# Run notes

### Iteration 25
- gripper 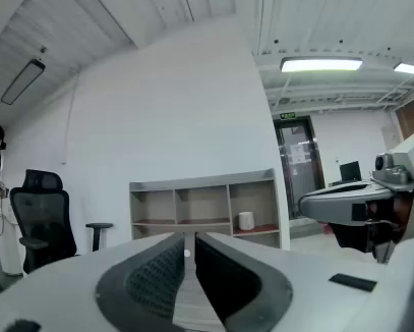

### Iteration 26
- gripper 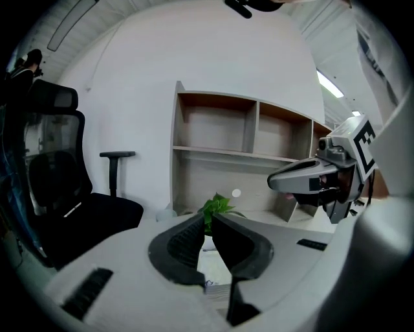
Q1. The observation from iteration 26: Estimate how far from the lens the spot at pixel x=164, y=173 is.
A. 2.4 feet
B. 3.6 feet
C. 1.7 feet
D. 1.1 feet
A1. C. 1.7 feet


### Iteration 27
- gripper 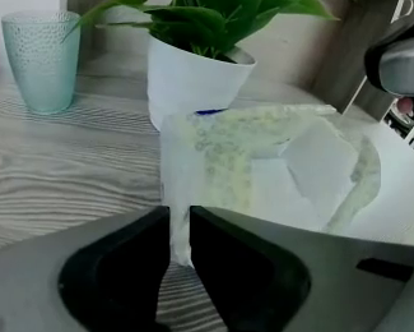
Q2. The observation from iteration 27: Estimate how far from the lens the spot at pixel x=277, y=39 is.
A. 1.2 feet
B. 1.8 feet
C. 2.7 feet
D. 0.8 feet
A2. A. 1.2 feet

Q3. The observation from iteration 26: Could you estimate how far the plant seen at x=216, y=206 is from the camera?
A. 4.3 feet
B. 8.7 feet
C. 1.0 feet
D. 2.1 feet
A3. C. 1.0 feet

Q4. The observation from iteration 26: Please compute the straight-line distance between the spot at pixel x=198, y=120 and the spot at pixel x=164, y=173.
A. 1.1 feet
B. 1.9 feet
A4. A. 1.1 feet

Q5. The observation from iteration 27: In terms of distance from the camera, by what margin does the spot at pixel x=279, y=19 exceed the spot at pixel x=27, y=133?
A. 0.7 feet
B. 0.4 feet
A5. A. 0.7 feet

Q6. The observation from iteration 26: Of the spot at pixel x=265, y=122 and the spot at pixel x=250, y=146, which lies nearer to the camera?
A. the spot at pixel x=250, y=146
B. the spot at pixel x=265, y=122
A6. A. the spot at pixel x=250, y=146

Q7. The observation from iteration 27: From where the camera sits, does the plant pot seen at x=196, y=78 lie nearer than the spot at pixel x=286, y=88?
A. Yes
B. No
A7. A. Yes

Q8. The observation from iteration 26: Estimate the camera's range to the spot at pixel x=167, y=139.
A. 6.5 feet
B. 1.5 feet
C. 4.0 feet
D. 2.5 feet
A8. B. 1.5 feet

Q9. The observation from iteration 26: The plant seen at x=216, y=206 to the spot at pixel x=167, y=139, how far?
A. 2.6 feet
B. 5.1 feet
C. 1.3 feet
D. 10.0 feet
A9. C. 1.3 feet

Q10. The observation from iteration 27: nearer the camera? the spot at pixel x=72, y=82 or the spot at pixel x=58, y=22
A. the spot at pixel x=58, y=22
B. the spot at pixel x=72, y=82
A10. A. the spot at pixel x=58, y=22

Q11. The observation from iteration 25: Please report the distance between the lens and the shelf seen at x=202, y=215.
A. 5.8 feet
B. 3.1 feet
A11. B. 3.1 feet

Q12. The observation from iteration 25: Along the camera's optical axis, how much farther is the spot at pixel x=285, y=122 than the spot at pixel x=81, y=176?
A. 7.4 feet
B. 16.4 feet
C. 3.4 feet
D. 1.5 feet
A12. A. 7.4 feet

